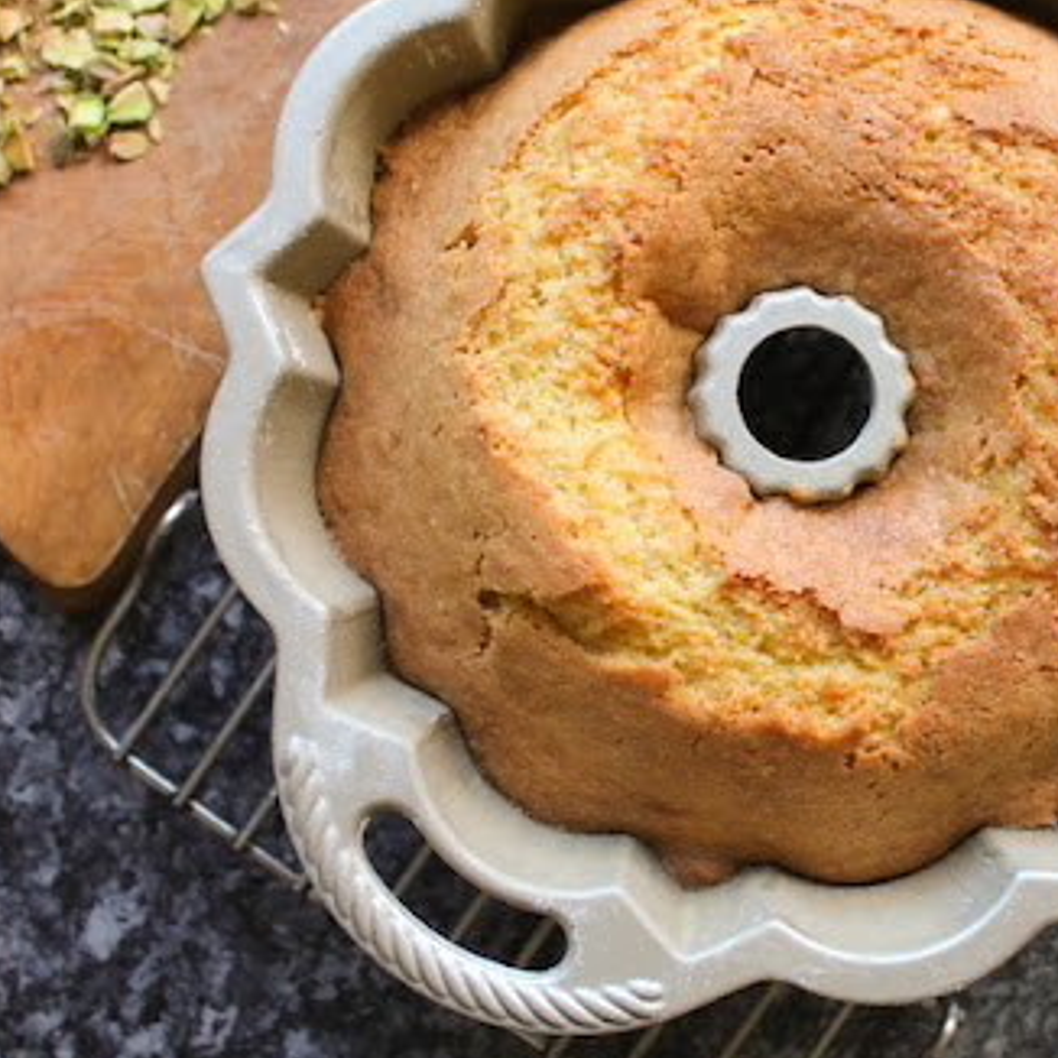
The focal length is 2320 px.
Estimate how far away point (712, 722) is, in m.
0.499
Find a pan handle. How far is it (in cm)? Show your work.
Position in the image: (423, 942)
Endpoints: (280, 796), (605, 1033)
Size in the image = sqrt((605 - 280)^2 + (1033 - 796)^2) = 402 px
Actual size ≈ 8.5 cm
Distance = focal length * actual size / size in the image = 2320 * 8.5 / 402 = 49.1 cm
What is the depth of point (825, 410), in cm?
59.4
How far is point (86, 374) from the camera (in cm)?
59.2
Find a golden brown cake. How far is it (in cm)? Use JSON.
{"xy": [735, 585], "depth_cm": 50.0}
